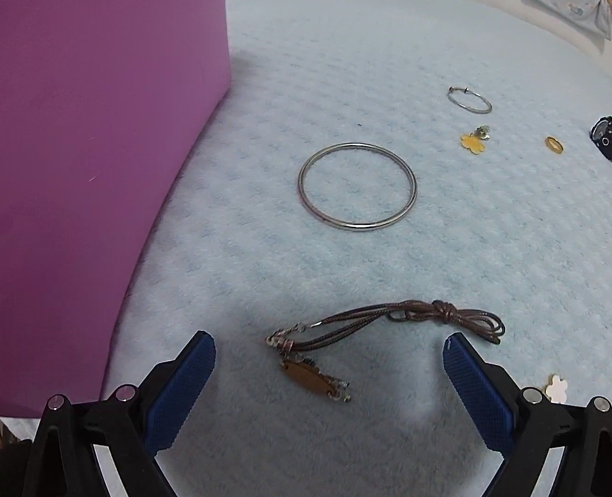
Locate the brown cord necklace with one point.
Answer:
[443, 311]

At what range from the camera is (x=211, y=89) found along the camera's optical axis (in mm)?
191

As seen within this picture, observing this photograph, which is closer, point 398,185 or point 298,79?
point 398,185

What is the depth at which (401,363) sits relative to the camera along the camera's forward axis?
0.115 metres

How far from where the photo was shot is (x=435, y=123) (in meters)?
0.197

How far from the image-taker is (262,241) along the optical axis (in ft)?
0.490

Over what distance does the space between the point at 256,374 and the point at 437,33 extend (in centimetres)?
51.2

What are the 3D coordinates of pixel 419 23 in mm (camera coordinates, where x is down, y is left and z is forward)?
(-396, -185, 352)

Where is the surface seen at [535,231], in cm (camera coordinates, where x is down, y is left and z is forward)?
(-1.2, -15.2, 14.4)

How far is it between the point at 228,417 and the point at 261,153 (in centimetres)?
15.7

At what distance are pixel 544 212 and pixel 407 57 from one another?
9.18 inches

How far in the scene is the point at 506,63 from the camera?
287 millimetres

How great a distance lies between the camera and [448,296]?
0.422ft

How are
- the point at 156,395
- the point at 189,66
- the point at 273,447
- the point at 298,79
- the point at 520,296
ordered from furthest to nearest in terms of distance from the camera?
1. the point at 298,79
2. the point at 189,66
3. the point at 520,296
4. the point at 273,447
5. the point at 156,395

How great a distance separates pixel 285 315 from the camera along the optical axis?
12.9cm

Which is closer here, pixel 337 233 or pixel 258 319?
pixel 258 319

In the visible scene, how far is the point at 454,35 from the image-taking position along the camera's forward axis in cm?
33.0

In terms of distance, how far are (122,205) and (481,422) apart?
175 millimetres
